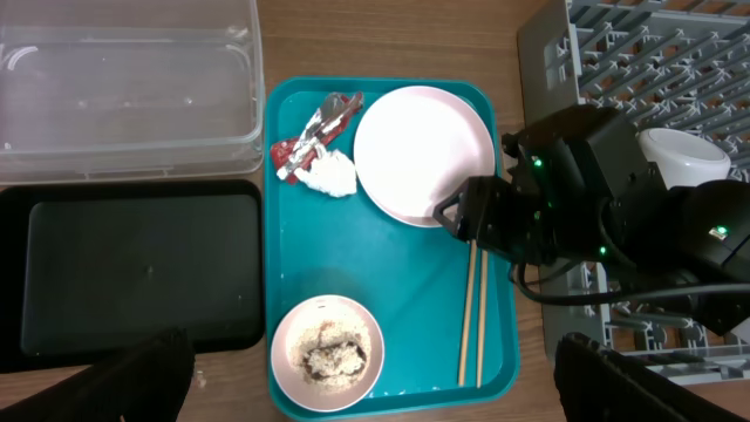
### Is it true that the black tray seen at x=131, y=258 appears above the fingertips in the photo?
Yes

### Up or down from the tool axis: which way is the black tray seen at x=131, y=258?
Down

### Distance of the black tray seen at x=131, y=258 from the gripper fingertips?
436 millimetres

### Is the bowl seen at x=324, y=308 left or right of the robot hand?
Left

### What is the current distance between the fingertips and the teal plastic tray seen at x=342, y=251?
378 millimetres

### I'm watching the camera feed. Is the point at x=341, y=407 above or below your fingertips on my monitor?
Below

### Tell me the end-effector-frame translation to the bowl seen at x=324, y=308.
Left: 59 millimetres, down: 216 millimetres, forward: 269 millimetres

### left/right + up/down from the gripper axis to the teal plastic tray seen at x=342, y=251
Left: 41 millimetres, down: 178 millimetres

